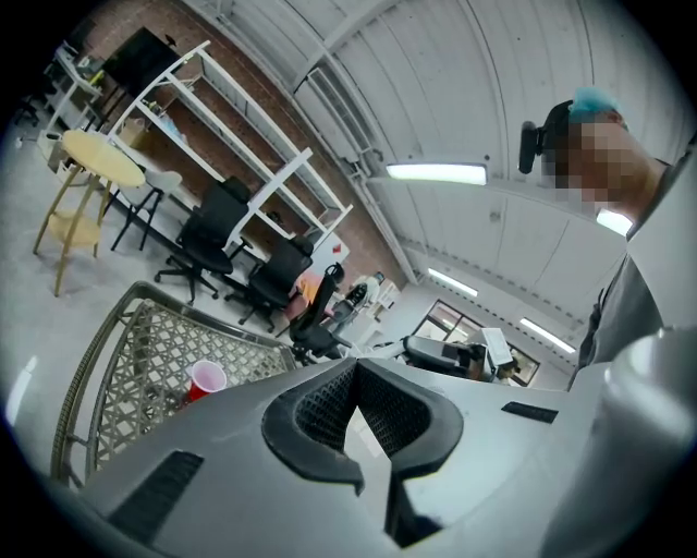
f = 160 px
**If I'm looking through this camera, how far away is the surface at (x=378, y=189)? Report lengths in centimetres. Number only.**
312.1

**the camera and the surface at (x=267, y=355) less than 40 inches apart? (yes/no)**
yes

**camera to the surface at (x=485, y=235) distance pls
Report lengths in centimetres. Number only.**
208.0

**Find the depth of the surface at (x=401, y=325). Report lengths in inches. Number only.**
198.1

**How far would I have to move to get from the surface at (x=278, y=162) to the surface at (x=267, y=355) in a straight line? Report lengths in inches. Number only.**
106.9

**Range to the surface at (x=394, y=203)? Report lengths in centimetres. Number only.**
318.9

